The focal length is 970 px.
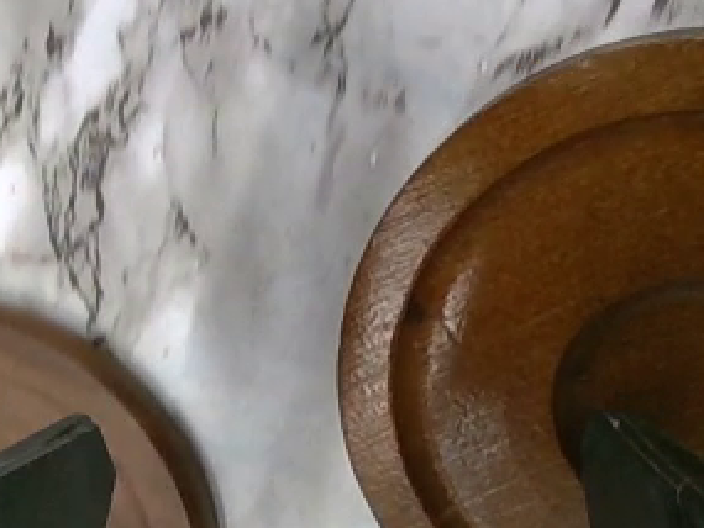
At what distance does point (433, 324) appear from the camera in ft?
0.489

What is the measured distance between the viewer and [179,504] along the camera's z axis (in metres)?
0.177

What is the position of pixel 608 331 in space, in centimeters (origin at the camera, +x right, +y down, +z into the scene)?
(3.8, 1.0, 14.2)

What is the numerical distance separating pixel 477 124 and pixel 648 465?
52 mm

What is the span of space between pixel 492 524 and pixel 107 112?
0.307 feet

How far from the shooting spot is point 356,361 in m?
0.153

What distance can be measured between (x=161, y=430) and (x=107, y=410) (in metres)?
0.010

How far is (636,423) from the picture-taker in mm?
134

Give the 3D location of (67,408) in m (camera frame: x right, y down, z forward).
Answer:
(-0.052, 0.027, 0.178)

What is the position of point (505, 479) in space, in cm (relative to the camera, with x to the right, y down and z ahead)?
(2.5, 3.5, 15.5)

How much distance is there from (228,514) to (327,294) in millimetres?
51

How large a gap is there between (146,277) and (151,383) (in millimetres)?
21

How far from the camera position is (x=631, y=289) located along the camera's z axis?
0.454 ft

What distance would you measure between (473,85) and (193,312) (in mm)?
63

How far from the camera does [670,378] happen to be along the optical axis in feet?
0.462

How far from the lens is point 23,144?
6.71 inches

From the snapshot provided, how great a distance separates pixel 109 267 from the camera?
0.173 metres

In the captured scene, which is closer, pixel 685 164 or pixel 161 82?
pixel 685 164

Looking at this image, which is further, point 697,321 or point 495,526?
point 495,526

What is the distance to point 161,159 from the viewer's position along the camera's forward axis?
0.163 m

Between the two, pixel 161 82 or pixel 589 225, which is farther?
pixel 161 82
